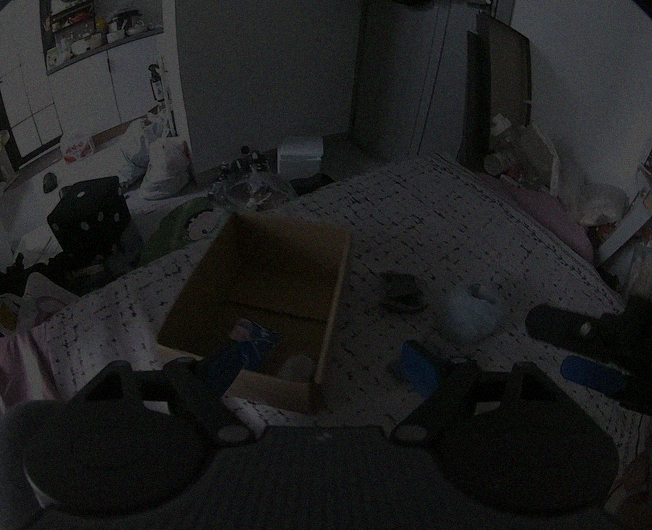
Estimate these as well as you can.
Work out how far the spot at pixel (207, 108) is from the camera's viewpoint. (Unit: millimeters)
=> 1104
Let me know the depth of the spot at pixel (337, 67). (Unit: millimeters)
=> 1306
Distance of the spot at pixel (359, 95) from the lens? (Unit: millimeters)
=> 1467
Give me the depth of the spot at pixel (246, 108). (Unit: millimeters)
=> 1214
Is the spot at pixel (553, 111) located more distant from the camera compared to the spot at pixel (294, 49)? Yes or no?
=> no
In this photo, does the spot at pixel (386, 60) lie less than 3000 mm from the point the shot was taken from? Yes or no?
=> yes
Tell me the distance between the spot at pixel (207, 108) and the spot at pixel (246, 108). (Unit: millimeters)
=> 189
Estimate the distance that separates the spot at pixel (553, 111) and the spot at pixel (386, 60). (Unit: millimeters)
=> 840
